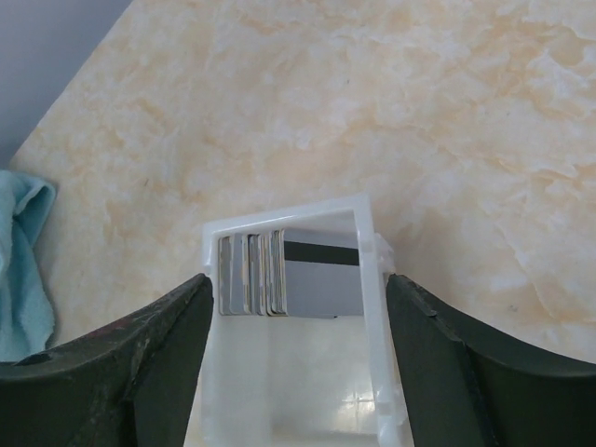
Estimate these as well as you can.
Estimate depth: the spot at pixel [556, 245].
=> Its depth is about 0.266 m.
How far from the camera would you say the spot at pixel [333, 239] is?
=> About 0.271 m from the camera.
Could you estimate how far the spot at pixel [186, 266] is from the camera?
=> Its depth is about 0.379 m.
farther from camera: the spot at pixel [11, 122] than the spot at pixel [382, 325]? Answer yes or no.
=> yes
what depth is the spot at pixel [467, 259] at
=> It's about 0.286 m away.
